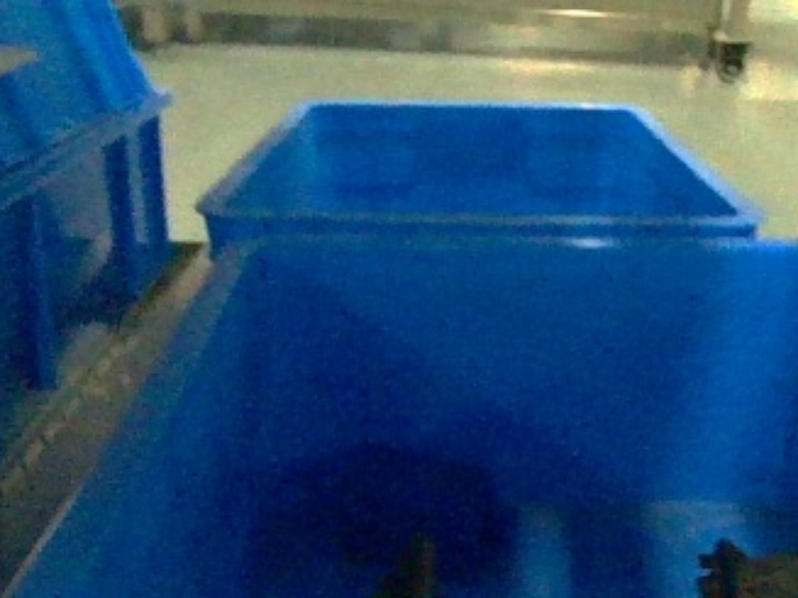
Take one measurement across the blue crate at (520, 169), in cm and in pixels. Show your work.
True size ≈ 31.6 cm
Endpoints: (230, 175), (700, 166)
Size in pixels = √((700 − 230)² + (175 − 166)²) = 470 px
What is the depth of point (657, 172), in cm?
77.9
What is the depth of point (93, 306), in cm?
75.3
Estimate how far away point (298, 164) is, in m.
0.821
